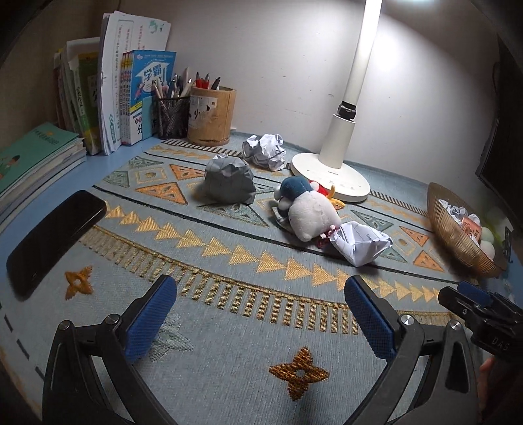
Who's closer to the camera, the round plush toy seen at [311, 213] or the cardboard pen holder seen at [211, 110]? The round plush toy.
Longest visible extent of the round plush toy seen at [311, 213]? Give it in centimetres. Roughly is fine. 7 centimetres.
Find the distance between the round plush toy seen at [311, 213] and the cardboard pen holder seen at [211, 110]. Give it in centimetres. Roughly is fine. 28 centimetres.
